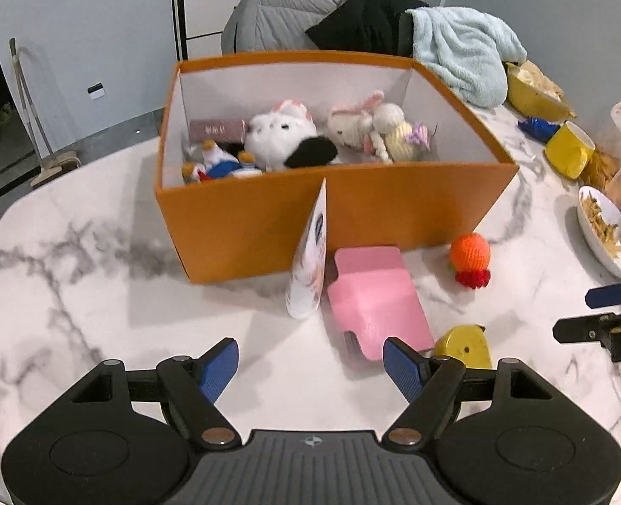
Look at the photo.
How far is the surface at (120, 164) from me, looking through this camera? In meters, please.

0.336

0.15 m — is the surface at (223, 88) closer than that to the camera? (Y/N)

N.

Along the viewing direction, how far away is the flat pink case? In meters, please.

0.250

